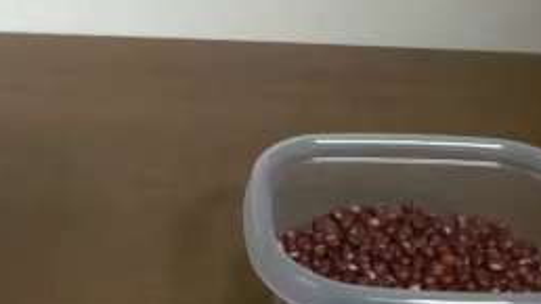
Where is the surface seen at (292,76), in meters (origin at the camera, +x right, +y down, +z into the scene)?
(0.018, -0.063, 0.571)

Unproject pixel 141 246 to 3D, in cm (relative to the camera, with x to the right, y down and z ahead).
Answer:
(-7.1, 5.2, 37.3)

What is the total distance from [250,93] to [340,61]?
4.16 inches

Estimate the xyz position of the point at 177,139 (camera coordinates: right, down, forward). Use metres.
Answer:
(-0.065, -0.009, 0.471)

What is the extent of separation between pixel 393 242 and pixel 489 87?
304 mm

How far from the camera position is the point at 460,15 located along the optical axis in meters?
0.625

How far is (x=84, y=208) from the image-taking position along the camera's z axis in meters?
0.396

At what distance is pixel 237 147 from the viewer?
467 millimetres

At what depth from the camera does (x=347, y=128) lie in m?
0.502

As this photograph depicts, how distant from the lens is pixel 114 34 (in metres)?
0.610

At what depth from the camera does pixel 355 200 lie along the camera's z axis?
1.145 ft

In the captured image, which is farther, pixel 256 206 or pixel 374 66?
pixel 374 66

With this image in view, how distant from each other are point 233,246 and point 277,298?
0.102 m

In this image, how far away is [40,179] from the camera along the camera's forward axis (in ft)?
1.365

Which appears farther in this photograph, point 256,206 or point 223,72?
point 223,72

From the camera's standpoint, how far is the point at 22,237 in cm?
36.9

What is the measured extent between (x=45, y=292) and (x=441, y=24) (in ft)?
1.439

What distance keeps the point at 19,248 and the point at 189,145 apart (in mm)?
142

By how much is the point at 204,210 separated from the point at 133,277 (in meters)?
0.070

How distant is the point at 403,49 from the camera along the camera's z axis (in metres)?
0.636
